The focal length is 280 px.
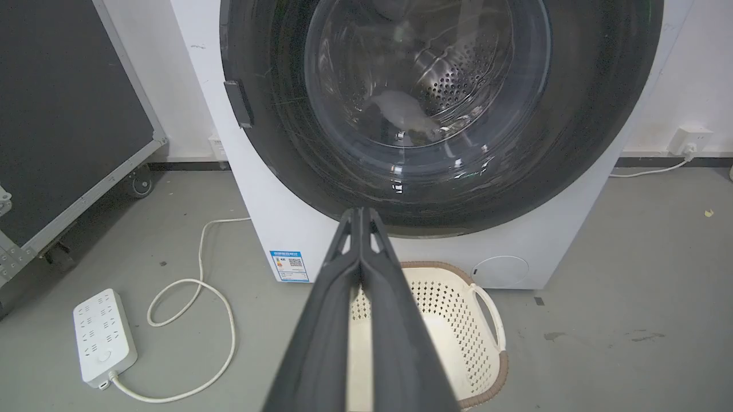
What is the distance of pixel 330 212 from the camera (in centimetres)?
47.0

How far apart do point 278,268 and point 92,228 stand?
841 mm

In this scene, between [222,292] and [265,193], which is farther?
[222,292]

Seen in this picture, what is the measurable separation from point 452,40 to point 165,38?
97.2 cm

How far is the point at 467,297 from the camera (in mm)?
507

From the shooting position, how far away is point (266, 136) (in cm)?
40.0

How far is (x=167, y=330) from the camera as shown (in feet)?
2.072

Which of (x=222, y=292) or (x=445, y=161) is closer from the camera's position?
(x=445, y=161)

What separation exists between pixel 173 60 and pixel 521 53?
1.063 metres

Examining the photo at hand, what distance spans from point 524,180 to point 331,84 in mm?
310

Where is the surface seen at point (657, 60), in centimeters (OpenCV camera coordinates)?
(35.7, -17.0, 31.8)

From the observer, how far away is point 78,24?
0.739m

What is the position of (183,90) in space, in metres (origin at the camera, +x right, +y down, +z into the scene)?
(-0.658, -0.394, 0.987)

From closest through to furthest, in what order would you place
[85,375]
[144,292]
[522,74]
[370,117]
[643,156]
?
1. [522,74]
2. [370,117]
3. [85,375]
4. [144,292]
5. [643,156]

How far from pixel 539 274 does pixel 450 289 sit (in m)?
0.204

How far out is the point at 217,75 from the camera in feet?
1.237

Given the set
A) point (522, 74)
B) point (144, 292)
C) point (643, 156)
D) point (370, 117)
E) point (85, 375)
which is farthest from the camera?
point (643, 156)

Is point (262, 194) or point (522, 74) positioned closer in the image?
point (522, 74)

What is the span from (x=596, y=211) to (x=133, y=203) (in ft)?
5.320

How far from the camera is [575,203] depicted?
0.462 metres

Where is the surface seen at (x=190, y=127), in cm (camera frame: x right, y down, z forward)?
(-68.8, -28.2, 108.0)

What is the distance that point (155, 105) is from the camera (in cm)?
102.7

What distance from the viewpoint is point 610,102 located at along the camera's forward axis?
314 mm
